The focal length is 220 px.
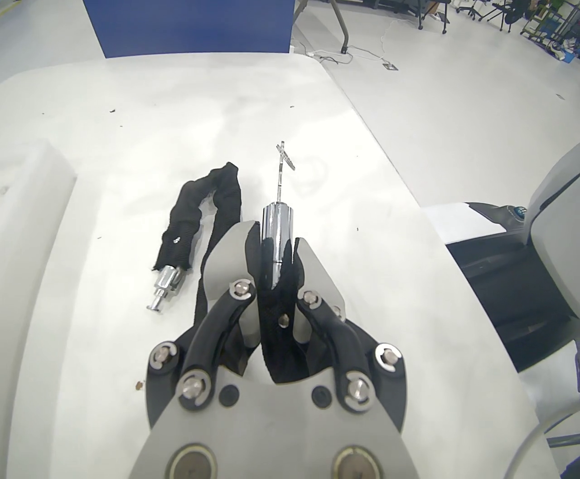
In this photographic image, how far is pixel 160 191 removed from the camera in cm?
22.5

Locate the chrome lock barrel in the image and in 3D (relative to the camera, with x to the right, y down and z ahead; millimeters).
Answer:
(277, 227), at (0, -9, 125)

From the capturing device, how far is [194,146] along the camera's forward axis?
0.26m

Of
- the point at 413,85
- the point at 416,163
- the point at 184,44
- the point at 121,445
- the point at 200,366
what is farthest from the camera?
the point at 413,85

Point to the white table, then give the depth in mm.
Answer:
(135,113), 289 mm

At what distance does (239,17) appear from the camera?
15.25 inches

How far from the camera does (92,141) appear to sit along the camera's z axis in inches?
10.03

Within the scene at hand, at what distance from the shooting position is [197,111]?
30.1 centimetres

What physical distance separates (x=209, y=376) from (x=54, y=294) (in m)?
0.19

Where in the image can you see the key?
[280,176]

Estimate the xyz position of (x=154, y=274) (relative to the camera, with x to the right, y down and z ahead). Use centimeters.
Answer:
(-10.3, 2.6, 18.0)

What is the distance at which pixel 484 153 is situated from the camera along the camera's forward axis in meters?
1.44

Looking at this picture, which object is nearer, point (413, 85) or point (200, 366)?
point (200, 366)

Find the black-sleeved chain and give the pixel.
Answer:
[199,213]

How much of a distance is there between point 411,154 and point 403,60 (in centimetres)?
154.9

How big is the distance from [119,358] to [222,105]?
1.090ft

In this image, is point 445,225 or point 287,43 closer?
point 287,43

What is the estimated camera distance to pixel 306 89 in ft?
1.18

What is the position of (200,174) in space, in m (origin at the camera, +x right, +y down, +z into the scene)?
(-0.087, -0.077, 0.242)

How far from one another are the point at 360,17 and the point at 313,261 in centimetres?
406.2

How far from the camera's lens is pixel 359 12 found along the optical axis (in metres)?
2.74
